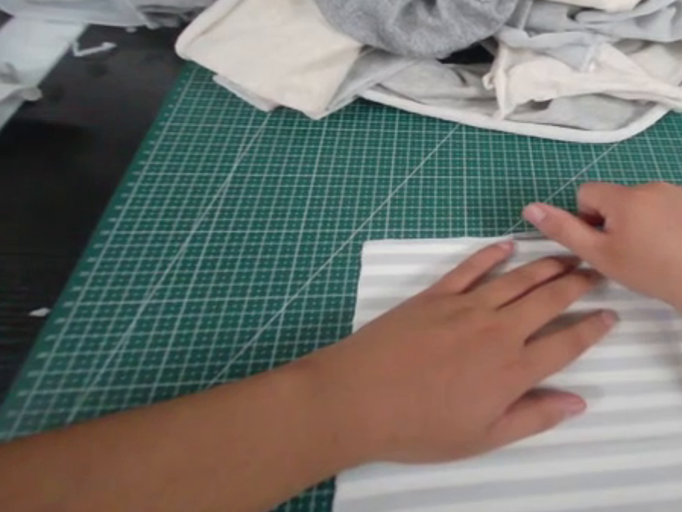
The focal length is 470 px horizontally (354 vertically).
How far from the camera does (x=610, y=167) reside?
0.308m

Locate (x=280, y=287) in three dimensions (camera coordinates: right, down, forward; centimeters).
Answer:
(-3.1, 2.1, 31.8)

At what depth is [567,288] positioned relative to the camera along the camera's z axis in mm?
262

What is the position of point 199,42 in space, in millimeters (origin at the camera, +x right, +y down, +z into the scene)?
(-104, -198, 347)

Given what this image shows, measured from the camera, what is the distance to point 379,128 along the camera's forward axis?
1.140 feet

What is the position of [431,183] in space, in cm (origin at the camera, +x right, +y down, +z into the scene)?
(5.7, -6.2, 32.5)

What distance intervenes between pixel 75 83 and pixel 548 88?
35.0 centimetres

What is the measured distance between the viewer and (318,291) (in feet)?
1.026

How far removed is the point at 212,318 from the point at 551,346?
184 mm

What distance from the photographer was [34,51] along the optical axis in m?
0.404

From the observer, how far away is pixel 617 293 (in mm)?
281

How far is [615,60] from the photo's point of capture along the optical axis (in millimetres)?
281

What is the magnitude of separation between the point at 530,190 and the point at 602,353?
142 millimetres

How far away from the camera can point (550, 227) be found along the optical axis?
0.261 meters

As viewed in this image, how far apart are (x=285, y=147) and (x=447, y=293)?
18.0 cm

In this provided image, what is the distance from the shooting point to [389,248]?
312 mm

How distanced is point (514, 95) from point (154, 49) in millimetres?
291

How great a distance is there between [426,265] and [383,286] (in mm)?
29
